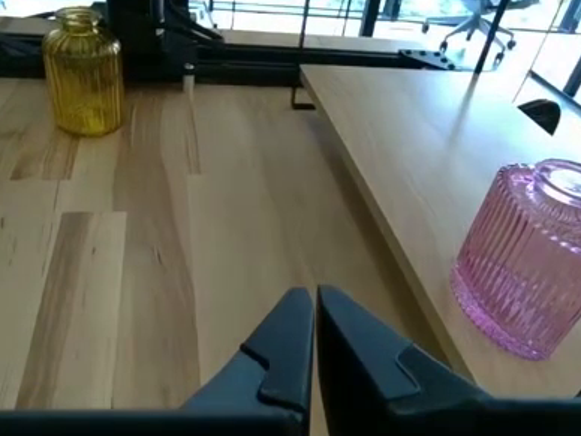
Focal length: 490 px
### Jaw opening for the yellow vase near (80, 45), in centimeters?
6 cm.

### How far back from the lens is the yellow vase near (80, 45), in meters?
0.38 m.

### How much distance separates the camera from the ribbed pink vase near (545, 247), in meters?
0.20 m.

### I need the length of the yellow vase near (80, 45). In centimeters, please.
10 cm.

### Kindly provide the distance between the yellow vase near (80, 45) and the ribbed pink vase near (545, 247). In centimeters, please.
35 cm.

